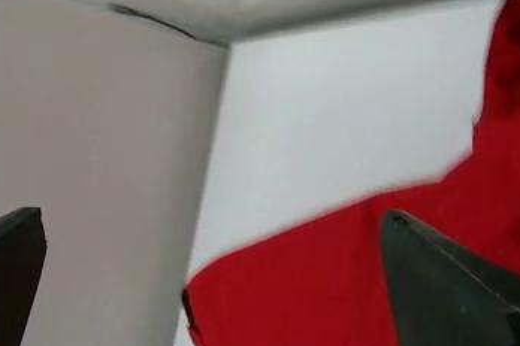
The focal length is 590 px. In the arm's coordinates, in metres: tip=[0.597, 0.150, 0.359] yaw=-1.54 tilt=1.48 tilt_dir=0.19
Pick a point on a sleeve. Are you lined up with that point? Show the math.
Sleeve: at (338, 316)
Spot straight below the gripper: right of the image
Gap right in the image ~ -0.304 m
Gap up in the image ~ 0.074 m
Image right, in the arm's axes = (cos(yaw), sin(yaw)) = (cos(-1.54), sin(-1.54)) = (0.031, -1.000)
Image up, in the arm's axes = (-sin(yaw), cos(yaw)) = (1.000, 0.031)
Move = gap right * image right + gap up * image up = -0.304 * (0.031, -1.000) + 0.074 * (1.000, 0.031) = (0.065, 0.306) m
Goal = tip + move = (0.597, 0.150) + (0.065, 0.306) = (0.662, 0.456) m
Length of the move = sqrt(0.065**2 + 0.306**2) = 0.313 m
Lined up (within 0.02 m)? 0.313 >= 0.02, so no
